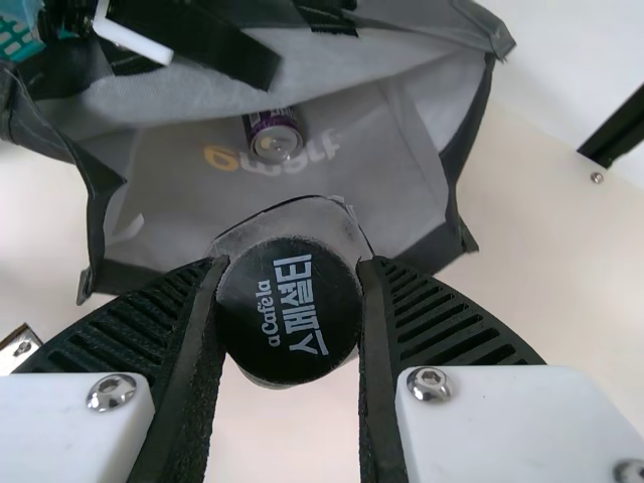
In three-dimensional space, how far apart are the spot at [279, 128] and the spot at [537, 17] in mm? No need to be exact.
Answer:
282 mm.
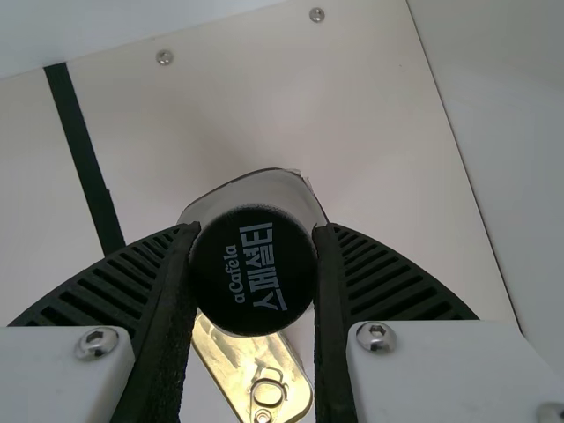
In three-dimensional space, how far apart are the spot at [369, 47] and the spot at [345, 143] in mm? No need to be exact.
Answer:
92 mm.
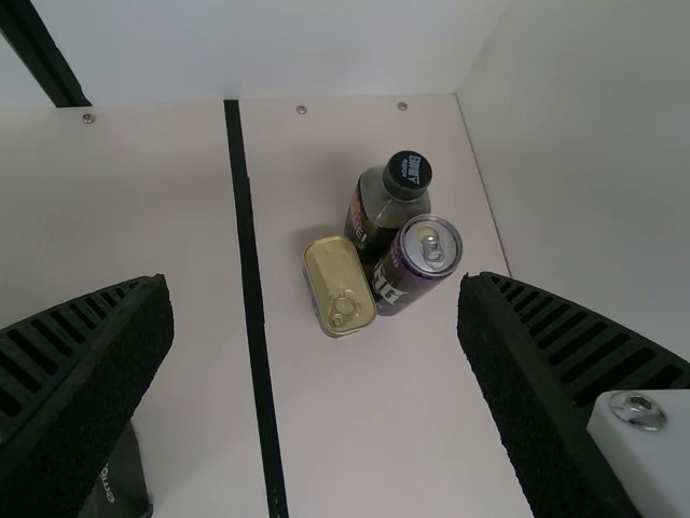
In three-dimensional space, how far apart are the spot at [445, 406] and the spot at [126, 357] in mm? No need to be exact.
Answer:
427 mm.
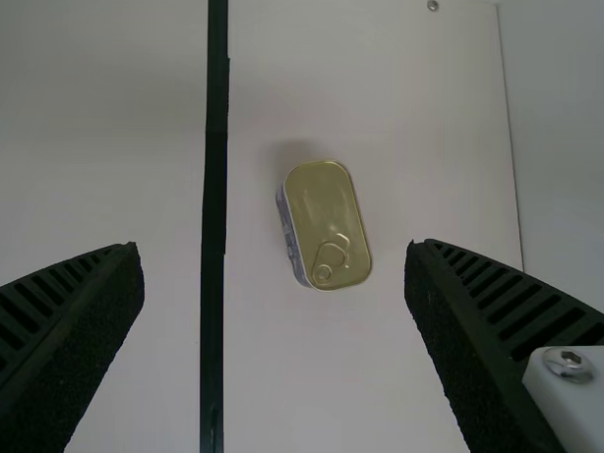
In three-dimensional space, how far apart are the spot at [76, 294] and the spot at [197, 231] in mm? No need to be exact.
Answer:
233 mm.
